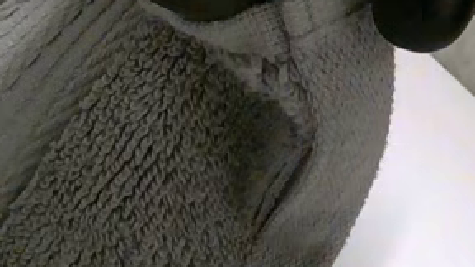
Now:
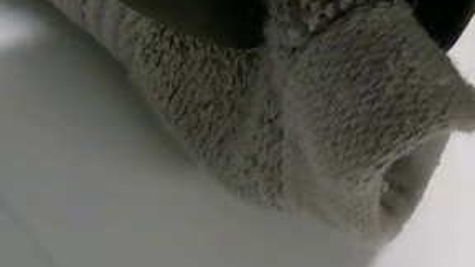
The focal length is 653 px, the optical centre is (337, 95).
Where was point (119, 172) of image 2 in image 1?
out of view
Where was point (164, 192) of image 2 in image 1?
out of view
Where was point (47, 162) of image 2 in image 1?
out of view
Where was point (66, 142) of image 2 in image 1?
out of view
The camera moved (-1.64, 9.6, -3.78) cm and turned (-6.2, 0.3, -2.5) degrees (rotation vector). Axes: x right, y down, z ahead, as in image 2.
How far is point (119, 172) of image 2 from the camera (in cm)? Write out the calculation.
In image 1: out of view, so can't triangulate
Depth by eye ≈ 14.1 cm
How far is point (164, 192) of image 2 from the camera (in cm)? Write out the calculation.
In image 1: out of view, so can't triangulate
Depth by eye ≈ 14.5 cm
